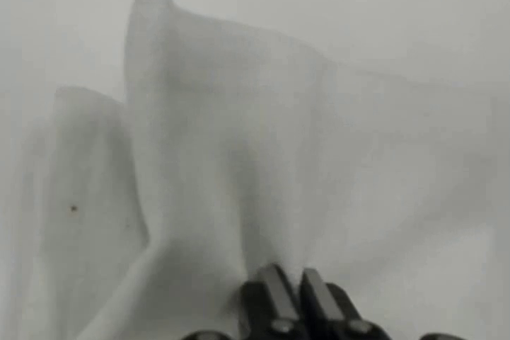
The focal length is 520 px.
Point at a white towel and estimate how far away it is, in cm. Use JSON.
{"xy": [271, 156], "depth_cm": 16.4}
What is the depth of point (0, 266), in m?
0.19
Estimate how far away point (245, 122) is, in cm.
16.4
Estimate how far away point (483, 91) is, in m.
0.20
